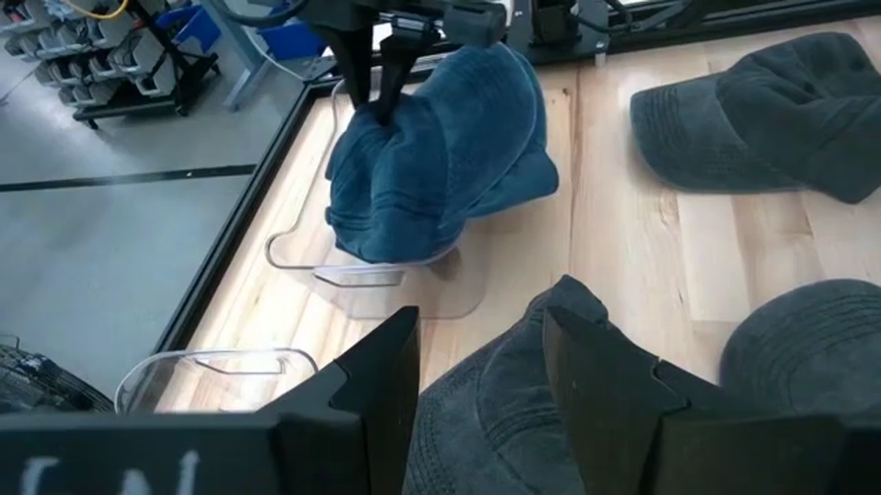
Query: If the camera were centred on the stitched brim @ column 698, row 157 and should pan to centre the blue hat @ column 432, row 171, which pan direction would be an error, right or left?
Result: right
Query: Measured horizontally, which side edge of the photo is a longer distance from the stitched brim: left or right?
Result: left
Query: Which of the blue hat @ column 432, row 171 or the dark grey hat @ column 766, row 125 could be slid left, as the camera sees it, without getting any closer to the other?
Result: the blue hat
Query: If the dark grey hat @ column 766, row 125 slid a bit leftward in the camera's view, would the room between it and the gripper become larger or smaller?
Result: smaller
